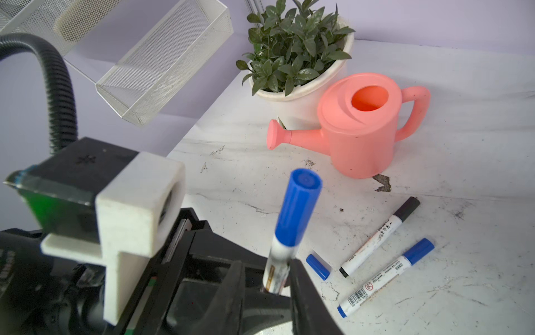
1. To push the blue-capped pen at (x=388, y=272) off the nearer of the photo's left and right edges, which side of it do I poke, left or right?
left
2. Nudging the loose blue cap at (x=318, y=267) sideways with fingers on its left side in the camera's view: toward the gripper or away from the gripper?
away from the gripper
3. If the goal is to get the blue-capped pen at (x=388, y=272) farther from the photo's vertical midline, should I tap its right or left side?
left
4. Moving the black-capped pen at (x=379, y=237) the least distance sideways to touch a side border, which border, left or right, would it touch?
right
